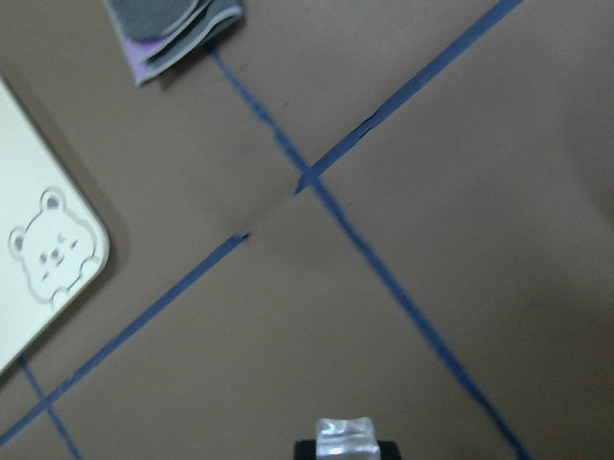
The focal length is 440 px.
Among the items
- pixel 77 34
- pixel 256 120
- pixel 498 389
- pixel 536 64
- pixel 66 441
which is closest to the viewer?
pixel 536 64

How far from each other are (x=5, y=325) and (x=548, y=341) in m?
0.54

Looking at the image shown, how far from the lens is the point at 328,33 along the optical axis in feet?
1.11

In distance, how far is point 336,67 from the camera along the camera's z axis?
0.34 meters

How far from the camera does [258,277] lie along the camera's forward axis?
0.38m

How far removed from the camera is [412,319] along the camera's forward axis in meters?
0.33

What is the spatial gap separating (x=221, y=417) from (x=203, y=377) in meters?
0.04

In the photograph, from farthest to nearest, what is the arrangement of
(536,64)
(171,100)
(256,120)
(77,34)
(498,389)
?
1. (77,34)
2. (171,100)
3. (256,120)
4. (498,389)
5. (536,64)

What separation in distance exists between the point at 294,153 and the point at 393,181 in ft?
0.27

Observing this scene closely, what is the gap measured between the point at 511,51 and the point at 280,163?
183 mm

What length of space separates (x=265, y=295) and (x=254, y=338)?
40 millimetres

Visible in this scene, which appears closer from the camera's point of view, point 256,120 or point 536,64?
point 536,64

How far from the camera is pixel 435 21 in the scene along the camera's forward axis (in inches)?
12.23

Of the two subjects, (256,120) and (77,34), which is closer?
(256,120)

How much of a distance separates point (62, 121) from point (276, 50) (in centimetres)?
23.8

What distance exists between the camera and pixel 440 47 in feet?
1.02

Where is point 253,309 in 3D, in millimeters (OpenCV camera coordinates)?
(-47, 69, 380)

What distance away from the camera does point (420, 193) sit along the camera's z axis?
0.32m

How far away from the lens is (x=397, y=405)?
0.34 m

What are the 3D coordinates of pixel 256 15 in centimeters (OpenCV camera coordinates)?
(-4.2, -17.2, 35.8)

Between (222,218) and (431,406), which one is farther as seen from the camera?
(222,218)

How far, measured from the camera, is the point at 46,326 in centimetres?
46.4

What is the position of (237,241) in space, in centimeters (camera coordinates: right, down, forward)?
(-6.1, 1.1, 38.0)
